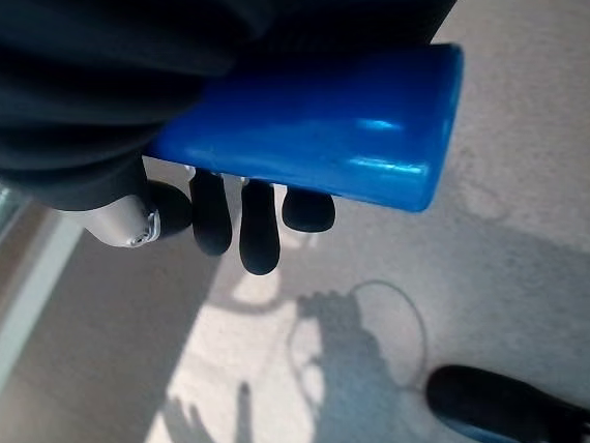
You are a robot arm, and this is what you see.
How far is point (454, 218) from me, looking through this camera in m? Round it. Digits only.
0.46
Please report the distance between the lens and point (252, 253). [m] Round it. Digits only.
0.13
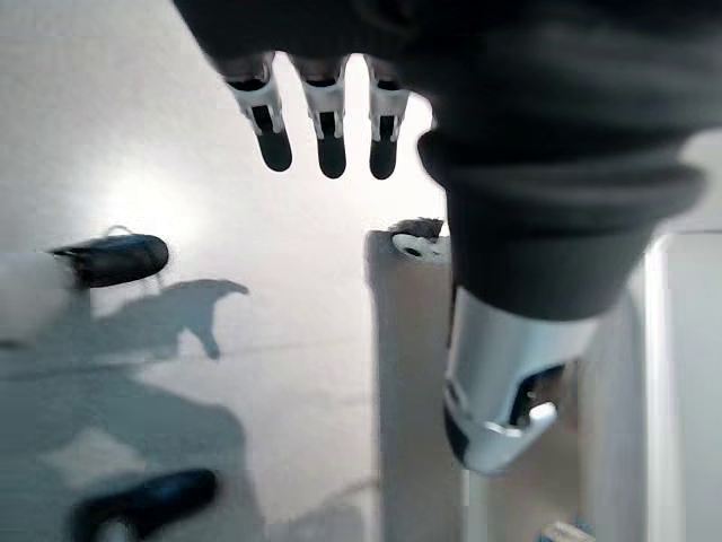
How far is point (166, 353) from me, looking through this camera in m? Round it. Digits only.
0.55
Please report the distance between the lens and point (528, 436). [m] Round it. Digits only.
0.09
